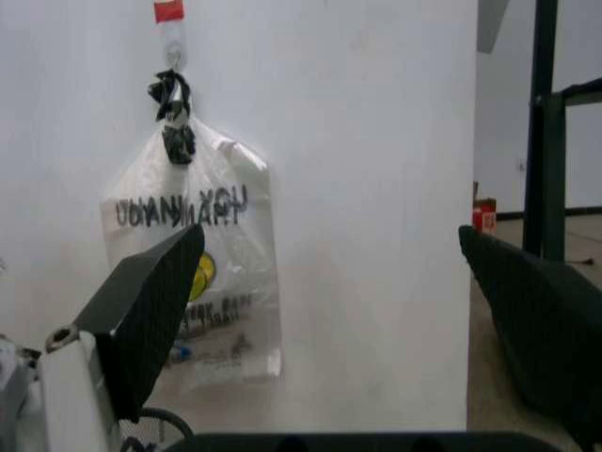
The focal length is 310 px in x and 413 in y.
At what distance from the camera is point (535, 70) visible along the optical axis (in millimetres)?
877

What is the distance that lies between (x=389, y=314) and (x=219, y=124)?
1.314 feet

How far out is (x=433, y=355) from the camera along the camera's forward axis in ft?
1.87

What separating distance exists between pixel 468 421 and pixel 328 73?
689 mm

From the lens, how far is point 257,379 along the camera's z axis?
1.894ft

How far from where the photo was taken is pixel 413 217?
1.774 feet

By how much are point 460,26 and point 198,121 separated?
1.495 feet

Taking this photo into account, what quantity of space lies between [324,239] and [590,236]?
94.08 inches

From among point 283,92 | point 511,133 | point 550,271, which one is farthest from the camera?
point 511,133

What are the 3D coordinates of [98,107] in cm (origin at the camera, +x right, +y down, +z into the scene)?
(-36.0, -16.2, 54.1)

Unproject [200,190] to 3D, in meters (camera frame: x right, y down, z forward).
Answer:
(-0.169, -0.049, 0.525)

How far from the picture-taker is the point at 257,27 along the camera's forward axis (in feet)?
1.68

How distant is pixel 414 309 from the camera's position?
22.07 inches

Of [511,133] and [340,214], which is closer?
[340,214]

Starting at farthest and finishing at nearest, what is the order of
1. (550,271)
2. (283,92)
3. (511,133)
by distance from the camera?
(511,133), (283,92), (550,271)

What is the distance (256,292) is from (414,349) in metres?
0.31

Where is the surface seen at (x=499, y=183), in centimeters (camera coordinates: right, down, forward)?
(170.6, -28.8, 257.5)

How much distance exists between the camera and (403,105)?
518 millimetres

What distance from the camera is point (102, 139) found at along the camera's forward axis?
0.55m

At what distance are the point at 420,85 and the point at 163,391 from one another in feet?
2.01

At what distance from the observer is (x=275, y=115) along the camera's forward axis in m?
0.53

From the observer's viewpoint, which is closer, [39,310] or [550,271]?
[550,271]
